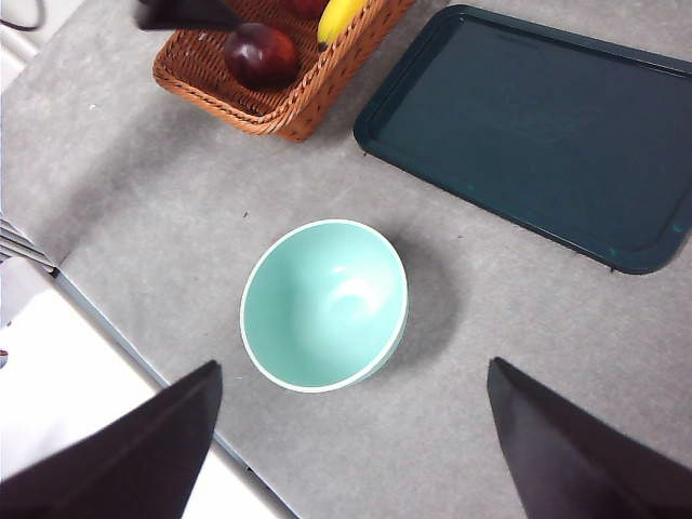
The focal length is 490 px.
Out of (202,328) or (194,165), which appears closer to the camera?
(202,328)

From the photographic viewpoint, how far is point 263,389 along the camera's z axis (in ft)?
1.237

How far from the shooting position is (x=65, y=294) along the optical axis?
1.616 feet

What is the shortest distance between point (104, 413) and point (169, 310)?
100mm

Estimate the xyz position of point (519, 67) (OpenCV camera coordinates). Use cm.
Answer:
(13.5, -15.6, 40.2)

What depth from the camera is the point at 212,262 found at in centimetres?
44.0

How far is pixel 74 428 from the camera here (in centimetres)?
42.2

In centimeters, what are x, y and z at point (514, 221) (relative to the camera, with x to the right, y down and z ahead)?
(11.5, -2.7, 35.3)

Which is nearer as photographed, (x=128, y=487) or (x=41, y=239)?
(x=128, y=487)

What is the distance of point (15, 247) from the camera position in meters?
0.544

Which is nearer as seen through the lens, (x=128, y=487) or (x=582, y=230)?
(x=128, y=487)

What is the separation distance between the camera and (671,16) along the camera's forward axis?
0.375m

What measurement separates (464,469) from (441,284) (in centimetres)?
12.4

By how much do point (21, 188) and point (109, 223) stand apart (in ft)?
0.544

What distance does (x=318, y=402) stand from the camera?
358mm

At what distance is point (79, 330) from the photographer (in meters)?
0.463

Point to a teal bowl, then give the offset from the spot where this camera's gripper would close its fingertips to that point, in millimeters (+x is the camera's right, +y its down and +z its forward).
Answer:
(325,304), offset (-23, 7, 257)

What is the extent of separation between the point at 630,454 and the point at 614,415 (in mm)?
248
